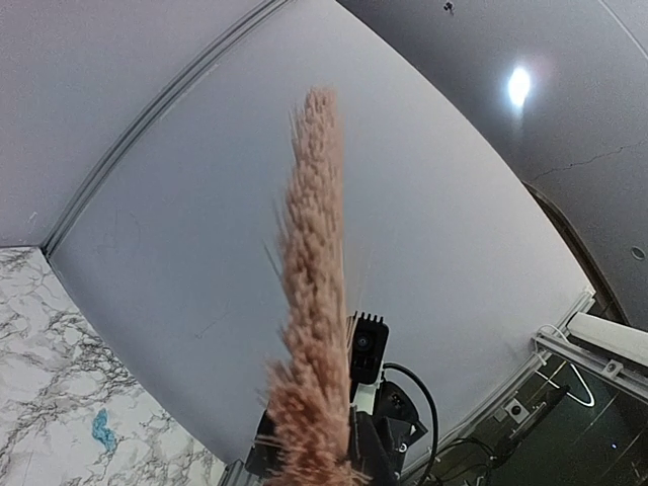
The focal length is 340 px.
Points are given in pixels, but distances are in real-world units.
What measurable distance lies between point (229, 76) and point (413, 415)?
745 millimetres

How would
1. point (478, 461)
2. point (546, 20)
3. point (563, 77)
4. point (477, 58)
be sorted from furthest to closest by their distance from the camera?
point (477, 58) → point (563, 77) → point (546, 20) → point (478, 461)

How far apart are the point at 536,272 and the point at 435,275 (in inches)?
9.87

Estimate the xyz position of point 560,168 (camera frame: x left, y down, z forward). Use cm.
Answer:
(-163.6, -57.8, 200.8)

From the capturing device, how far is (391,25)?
209.8 centimetres

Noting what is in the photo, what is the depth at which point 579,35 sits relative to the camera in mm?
1140

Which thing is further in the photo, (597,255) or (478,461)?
(597,255)

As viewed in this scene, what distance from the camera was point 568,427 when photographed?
2.413 ft

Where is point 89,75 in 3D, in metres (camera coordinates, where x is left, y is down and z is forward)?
(0.436, -0.316, 0.457)

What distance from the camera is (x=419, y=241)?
688 mm

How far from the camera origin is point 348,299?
690 mm

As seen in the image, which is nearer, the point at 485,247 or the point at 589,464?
the point at 485,247

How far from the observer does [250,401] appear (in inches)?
27.56

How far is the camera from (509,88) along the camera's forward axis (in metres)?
1.829

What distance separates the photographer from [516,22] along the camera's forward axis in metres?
1.376

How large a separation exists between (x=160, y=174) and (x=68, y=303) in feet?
1.219

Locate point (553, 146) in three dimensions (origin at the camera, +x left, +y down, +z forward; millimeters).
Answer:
(-1512, -702, 1908)

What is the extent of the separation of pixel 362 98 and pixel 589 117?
1.700m

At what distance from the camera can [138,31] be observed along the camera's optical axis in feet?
1.541

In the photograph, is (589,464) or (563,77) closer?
(589,464)

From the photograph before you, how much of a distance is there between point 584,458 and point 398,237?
0.957m

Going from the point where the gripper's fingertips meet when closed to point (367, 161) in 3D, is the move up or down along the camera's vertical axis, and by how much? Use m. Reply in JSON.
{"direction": "up", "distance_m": 0.235}

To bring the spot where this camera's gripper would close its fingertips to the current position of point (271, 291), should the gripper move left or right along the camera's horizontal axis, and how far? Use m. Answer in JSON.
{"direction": "left", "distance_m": 0.122}

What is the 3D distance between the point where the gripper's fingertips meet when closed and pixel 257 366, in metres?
0.656

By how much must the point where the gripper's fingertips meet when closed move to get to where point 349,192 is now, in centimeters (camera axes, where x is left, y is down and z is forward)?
(-3.9, -16.9, 59.5)

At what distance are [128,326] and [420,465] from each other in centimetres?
76.2

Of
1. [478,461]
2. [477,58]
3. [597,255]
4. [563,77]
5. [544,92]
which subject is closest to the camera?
[478,461]
